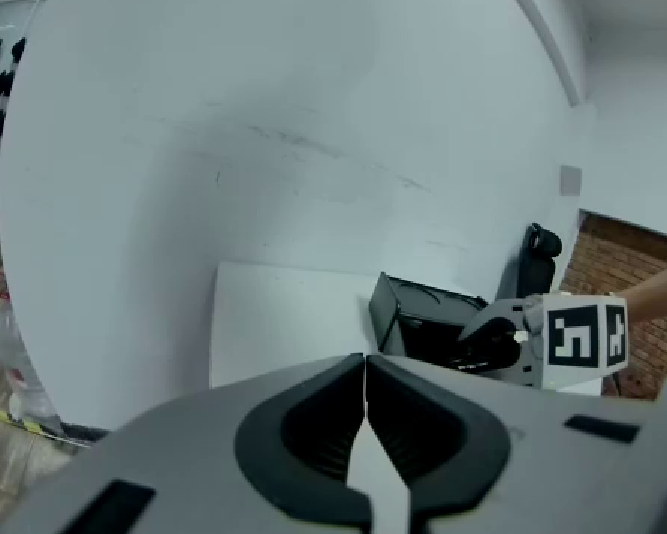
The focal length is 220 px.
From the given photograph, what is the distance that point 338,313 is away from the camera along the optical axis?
0.418 m

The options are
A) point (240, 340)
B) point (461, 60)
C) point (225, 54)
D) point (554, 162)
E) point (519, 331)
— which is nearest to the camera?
point (519, 331)

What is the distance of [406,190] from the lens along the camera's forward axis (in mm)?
582

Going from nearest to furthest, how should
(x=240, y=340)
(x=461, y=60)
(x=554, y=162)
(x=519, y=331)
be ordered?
(x=519, y=331)
(x=240, y=340)
(x=461, y=60)
(x=554, y=162)

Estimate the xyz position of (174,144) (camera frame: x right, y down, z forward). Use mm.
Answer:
(-308, -220, 352)

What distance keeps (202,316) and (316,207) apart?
0.369 metres

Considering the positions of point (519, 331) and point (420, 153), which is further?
point (420, 153)

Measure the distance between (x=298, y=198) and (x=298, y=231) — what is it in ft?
0.248

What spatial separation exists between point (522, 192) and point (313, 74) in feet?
3.533

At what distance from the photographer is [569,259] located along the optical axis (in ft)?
3.792

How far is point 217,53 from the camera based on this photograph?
0.304 m

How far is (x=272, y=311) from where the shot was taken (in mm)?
367

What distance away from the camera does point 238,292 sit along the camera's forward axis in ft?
1.273

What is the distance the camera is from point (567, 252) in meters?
1.131

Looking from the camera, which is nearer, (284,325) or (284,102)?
(284,325)

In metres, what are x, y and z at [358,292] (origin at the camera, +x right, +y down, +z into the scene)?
(0.056, 0.060, 0.524)

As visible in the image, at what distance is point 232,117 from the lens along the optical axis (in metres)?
0.371

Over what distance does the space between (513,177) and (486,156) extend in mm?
264

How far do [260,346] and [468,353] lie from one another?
0.915ft

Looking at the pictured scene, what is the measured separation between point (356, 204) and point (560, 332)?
1.577 ft

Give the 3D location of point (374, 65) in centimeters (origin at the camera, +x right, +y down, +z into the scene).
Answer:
(8.4, -47.8, 40.9)

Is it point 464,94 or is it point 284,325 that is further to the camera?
point 464,94

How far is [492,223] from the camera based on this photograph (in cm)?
81.2
